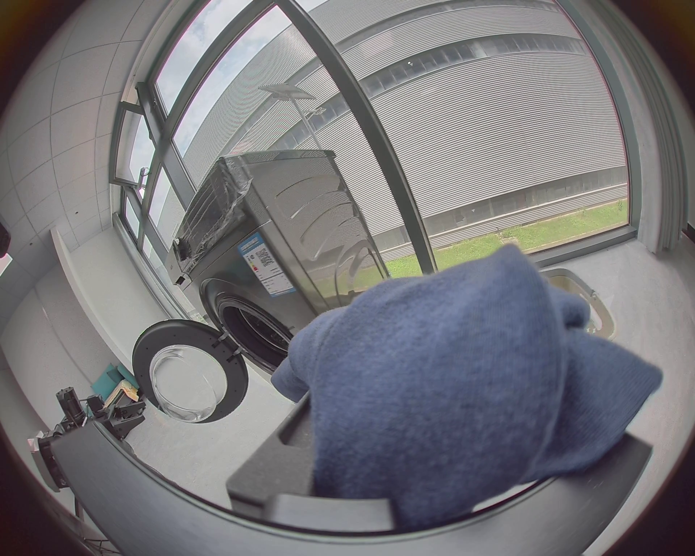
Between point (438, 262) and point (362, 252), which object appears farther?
point (438, 262)

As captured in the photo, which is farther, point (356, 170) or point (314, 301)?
point (356, 170)

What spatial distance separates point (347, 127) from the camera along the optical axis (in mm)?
737

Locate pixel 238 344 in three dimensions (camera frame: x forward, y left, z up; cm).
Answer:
(62.4, 41.2, -25.4)

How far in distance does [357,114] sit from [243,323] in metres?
0.917

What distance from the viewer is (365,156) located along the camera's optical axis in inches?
31.12

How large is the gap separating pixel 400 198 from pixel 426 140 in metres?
0.319

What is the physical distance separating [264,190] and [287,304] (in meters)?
0.198

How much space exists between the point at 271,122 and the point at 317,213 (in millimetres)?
931

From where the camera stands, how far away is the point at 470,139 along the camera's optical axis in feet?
2.066

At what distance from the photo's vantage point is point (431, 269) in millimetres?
889

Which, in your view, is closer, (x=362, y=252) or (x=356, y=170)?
(x=362, y=252)

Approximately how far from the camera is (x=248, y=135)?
35.62 inches

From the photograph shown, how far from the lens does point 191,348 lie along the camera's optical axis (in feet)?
1.663

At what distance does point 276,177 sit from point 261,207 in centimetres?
7.8

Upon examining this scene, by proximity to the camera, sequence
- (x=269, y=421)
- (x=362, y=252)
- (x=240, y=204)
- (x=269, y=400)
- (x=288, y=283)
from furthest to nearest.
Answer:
(x=269, y=400), (x=269, y=421), (x=362, y=252), (x=288, y=283), (x=240, y=204)

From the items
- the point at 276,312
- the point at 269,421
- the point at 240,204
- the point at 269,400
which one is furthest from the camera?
the point at 269,400

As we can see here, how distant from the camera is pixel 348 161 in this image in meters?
0.830

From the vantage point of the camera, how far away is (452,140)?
660 mm

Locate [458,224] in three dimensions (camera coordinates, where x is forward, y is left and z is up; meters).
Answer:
(0.870, -0.571, 0.273)

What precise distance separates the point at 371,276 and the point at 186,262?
1.610ft

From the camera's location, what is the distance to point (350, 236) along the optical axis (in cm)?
47.8

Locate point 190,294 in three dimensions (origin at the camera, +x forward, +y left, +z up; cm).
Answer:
(51.8, 53.1, -5.7)
